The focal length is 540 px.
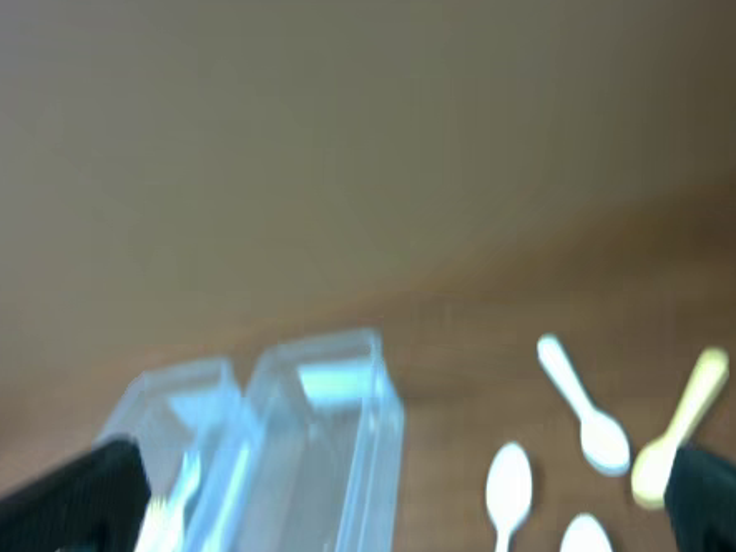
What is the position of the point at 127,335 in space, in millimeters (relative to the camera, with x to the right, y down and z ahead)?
(-358, 88, 829)

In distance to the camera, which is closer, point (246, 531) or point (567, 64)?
point (246, 531)

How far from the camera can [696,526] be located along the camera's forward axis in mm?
82

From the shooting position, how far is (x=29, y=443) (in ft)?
2.503

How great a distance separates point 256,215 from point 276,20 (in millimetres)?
238

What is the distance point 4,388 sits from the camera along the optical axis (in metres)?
0.913

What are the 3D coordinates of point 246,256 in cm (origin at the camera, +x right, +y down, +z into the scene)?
(-16.0, -2.6, 73.1)

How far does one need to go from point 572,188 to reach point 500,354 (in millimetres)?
242

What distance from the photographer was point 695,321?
1.621 ft

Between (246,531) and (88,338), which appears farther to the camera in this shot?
(88,338)

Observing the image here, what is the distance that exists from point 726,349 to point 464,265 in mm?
319

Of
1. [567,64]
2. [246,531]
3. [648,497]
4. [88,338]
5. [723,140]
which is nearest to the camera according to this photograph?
[648,497]

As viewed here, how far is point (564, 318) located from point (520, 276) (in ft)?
0.302

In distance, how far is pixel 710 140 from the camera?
0.607 m

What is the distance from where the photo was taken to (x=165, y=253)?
73.2 cm

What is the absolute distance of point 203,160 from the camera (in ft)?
2.120

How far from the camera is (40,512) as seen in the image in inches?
2.82

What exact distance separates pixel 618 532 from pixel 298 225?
48.7 cm

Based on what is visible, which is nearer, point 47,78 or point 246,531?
point 246,531

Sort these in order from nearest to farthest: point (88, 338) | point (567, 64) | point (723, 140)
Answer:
point (567, 64) → point (723, 140) → point (88, 338)

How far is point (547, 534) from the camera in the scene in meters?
0.402

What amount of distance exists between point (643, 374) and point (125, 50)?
0.603 metres

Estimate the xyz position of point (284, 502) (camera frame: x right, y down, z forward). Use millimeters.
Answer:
(-78, 216, 521)
